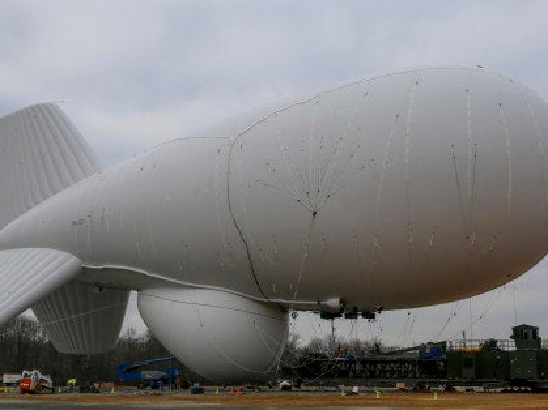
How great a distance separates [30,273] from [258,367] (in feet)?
32.4

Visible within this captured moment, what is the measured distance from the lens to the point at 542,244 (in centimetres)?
2024

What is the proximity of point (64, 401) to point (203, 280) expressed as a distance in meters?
6.12

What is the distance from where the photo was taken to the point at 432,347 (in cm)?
3125

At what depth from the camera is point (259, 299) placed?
2415cm

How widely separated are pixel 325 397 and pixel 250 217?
6459mm

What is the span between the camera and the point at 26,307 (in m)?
25.7

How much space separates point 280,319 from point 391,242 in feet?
22.5

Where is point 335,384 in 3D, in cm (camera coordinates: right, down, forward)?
(302, 881, 3256)

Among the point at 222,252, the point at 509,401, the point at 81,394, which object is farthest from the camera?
the point at 81,394

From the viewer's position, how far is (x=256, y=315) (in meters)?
24.0

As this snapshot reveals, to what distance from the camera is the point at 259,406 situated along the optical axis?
16.6m

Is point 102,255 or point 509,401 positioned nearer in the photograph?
point 509,401

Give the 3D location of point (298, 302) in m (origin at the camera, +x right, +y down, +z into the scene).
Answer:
(0.89, 3.48, 23.73)

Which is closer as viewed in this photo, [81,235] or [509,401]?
[509,401]

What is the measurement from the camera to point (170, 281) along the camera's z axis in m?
24.9

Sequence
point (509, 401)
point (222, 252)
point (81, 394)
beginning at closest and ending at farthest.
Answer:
point (509, 401), point (222, 252), point (81, 394)

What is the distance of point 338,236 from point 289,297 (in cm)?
421

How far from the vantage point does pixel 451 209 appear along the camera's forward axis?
62.0 ft

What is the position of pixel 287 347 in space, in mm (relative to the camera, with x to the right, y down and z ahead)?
(529, 5759, 26761)

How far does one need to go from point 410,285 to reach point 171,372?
31.5m

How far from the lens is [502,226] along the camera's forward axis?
754 inches
